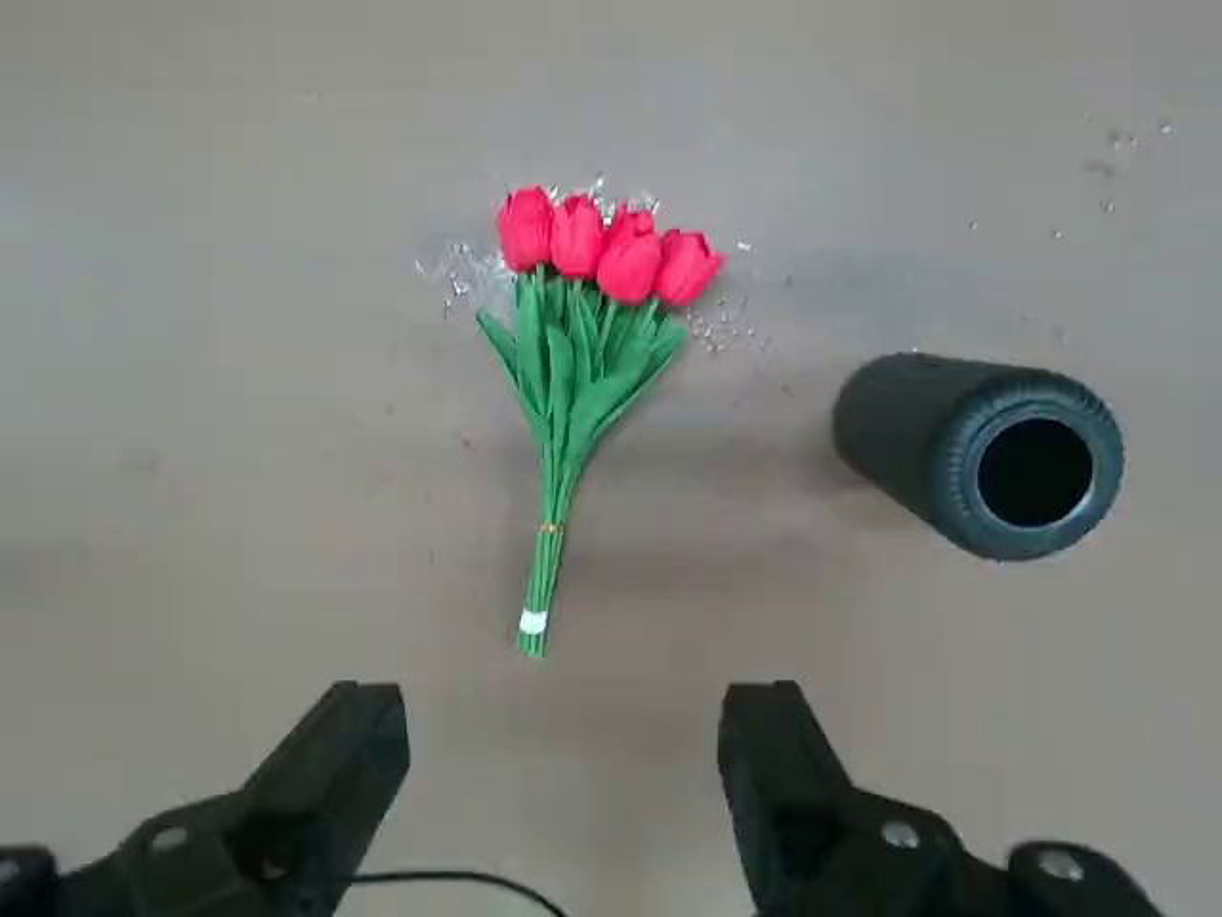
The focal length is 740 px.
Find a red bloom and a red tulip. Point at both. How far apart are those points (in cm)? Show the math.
Red bloom: at (524, 220), depth ≈ 48.7 cm
Red tulip: at (690, 262), depth ≈ 48.2 cm
Gap across the image ≈ 11.3 cm
Depth gap = 48.7 − 48.2 = 0.5 cm
Straight-line distance = √(gap across the image² + depth gap²) = √(11.3² + 0.5²) = 11.3 cm
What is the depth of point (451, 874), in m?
0.61
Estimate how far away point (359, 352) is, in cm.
53.3
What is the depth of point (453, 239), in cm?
51.6
